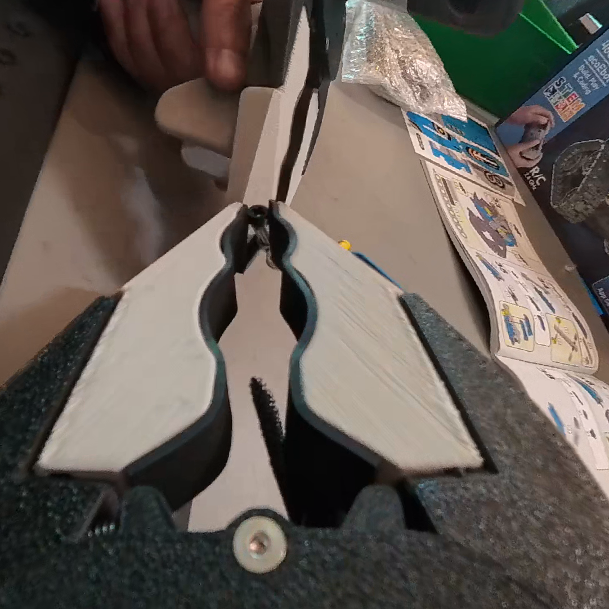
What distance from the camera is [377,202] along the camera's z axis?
33.1 centimetres

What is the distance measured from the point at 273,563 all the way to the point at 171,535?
1.2 cm

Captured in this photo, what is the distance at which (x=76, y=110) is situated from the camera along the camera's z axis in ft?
0.668

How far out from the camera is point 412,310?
0.094 metres

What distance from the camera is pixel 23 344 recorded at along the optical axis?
150 mm

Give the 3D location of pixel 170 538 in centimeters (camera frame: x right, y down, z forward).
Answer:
(-1.6, 2.6, 5.4)

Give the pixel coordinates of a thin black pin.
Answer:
(258, 225)

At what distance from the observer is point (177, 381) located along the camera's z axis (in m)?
0.076

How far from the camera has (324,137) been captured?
33.0 cm

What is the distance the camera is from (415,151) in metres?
0.409

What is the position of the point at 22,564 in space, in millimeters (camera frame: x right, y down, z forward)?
(-33, 30, 54)

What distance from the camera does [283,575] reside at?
0.053m
